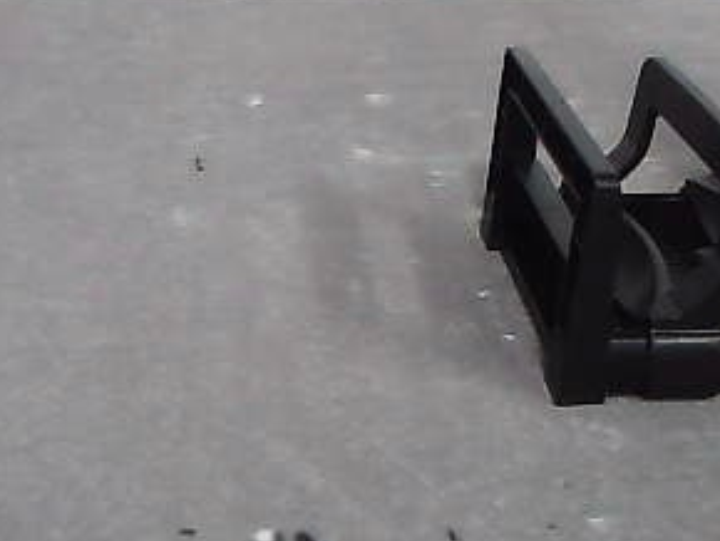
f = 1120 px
distance camera to the spot at [13, 130] = 539 millimetres
nearest to cam (the spot at [691, 413]|the spot at [135, 522]) = the spot at [135, 522]
the spot at [373, 264] camera range = 441 millimetres
